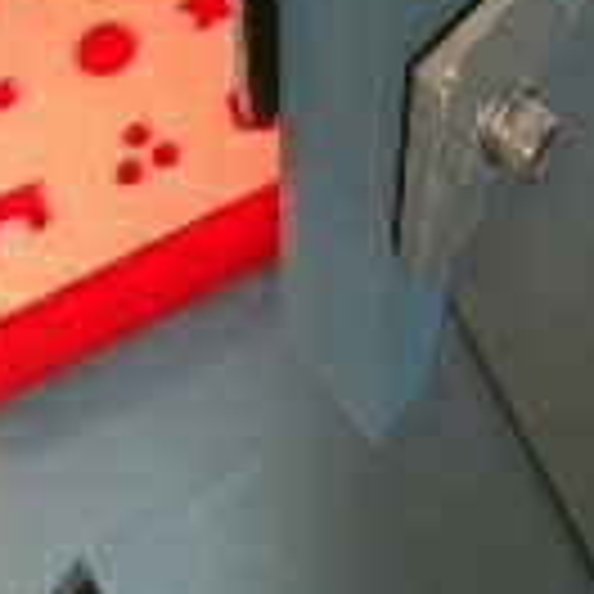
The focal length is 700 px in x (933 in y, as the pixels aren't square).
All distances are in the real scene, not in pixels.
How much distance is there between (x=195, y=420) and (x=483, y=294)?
0.161 m

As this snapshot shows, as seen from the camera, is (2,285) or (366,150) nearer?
(366,150)

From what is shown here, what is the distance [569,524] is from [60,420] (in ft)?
0.858

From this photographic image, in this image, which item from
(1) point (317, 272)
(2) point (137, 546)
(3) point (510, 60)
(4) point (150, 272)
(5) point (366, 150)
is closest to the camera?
(3) point (510, 60)

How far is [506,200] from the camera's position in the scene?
0.369 m

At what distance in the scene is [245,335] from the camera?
0.389m

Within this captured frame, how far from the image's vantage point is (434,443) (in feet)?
1.187

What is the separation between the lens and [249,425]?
0.367m

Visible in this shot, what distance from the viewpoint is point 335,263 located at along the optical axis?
0.538 ft

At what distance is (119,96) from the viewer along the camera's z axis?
396 millimetres

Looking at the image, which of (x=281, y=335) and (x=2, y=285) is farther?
(x=281, y=335)

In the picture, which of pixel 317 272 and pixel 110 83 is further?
pixel 110 83

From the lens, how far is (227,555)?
0.339 meters

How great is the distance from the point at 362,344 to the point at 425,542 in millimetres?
192

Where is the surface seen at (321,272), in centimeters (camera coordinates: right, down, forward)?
(0.6, -0.4, 17.0)

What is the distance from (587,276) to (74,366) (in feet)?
0.878

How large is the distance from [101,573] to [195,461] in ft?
0.196

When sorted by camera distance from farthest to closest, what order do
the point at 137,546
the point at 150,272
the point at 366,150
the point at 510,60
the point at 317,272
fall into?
the point at 150,272 → the point at 137,546 → the point at 317,272 → the point at 366,150 → the point at 510,60

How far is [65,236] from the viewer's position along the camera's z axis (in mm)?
356

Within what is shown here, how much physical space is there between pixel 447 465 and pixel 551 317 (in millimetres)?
77

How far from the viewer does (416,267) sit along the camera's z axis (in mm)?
137

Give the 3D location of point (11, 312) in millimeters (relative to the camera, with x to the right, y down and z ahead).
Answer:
(-136, 6, 338)

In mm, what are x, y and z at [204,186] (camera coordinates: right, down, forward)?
(-48, -43, 368)
